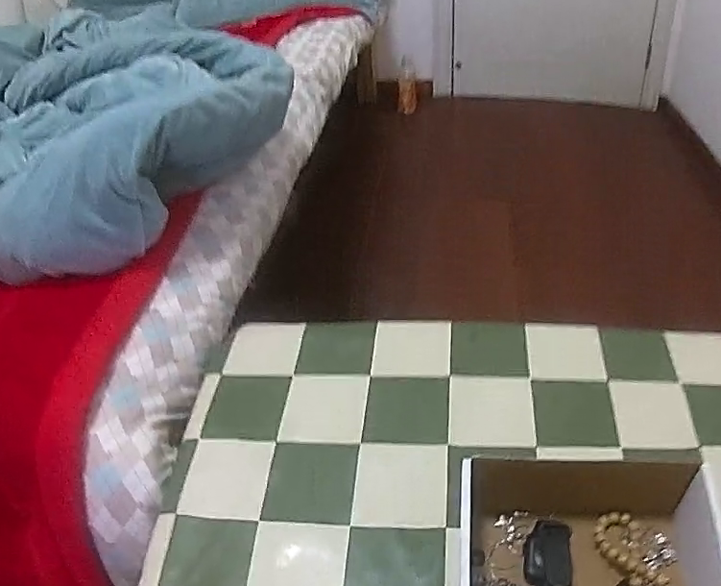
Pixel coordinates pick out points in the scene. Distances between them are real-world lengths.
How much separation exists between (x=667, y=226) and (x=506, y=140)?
686mm

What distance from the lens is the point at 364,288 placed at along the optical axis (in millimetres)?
1404

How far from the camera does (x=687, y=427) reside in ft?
1.542

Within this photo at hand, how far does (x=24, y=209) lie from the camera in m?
0.622

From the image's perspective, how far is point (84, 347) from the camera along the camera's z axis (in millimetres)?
567

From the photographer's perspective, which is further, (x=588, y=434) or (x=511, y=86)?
(x=511, y=86)

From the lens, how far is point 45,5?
83.74 inches

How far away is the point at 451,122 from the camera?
2166 millimetres

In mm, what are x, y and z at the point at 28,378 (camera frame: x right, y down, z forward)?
(-349, 69, 541)

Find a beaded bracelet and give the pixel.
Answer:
[632,563]

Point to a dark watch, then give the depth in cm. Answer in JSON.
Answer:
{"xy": [547, 558], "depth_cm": 34.4}

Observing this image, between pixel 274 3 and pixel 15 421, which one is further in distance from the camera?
pixel 274 3

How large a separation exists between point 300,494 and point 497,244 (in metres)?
1.154

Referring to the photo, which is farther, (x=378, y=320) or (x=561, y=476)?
(x=378, y=320)

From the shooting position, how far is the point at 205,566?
42.0 centimetres

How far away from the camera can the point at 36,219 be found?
616mm

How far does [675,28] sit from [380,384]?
224.5 cm

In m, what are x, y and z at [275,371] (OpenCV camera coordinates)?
(-0.085, 0.075, 0.580)

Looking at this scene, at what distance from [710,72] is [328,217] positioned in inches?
55.89
